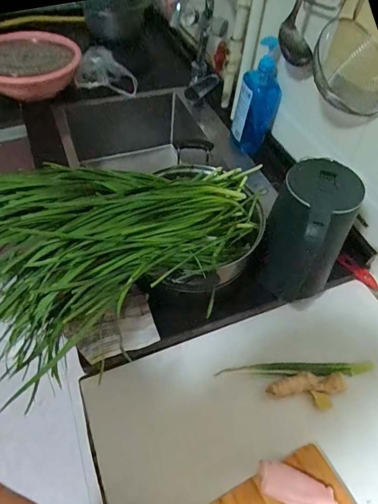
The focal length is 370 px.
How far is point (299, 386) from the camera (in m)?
0.604
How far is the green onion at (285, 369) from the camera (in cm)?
64.9
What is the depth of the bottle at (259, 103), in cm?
86.7
